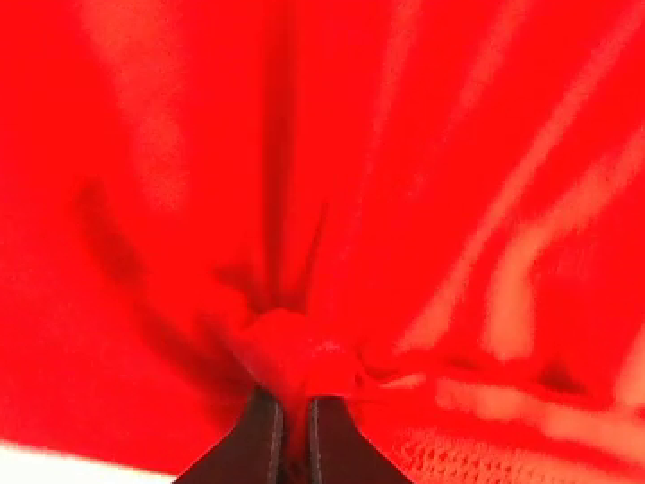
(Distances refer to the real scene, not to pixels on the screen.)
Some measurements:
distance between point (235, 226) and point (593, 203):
3.0 inches.
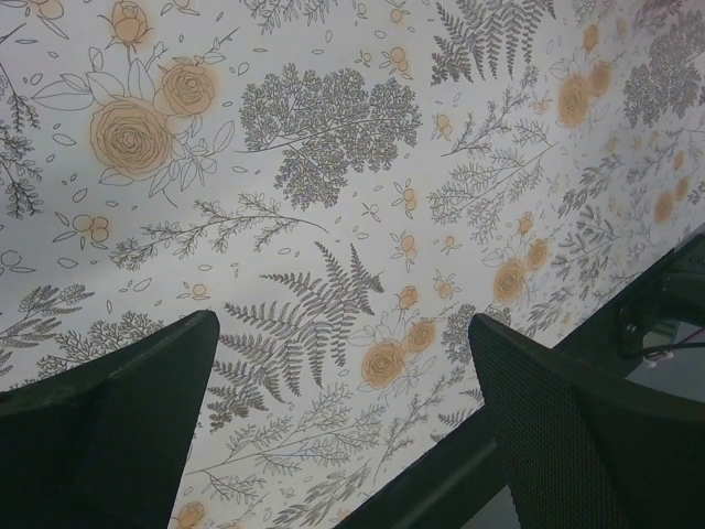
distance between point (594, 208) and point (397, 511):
14.0 inches.
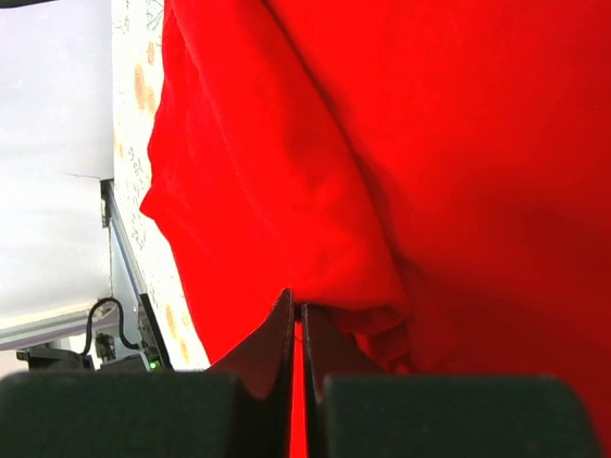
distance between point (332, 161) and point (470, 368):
2.8 inches.
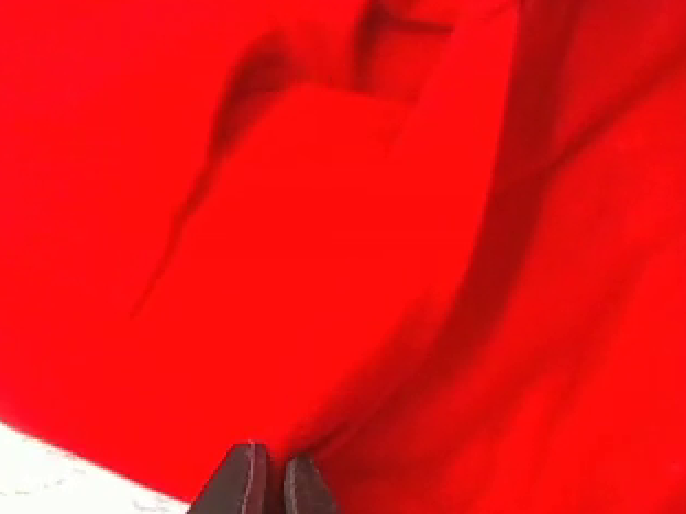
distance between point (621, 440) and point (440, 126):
3.2 inches.
